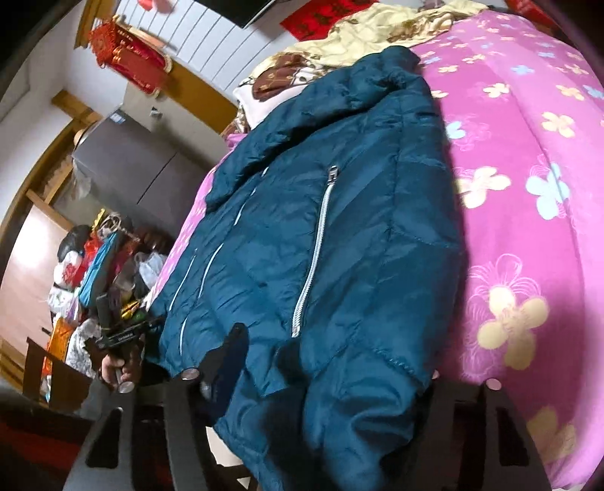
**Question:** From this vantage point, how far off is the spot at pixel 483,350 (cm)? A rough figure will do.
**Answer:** 7 centimetres

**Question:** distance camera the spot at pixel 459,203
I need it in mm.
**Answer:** 116 millimetres

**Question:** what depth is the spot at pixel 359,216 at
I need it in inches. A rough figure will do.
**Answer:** 6 inches

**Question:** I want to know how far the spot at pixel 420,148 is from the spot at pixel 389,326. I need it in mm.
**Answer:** 120 millimetres

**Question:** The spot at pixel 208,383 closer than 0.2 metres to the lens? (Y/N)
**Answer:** Y

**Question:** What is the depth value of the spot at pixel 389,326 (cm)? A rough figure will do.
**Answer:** 8 centimetres

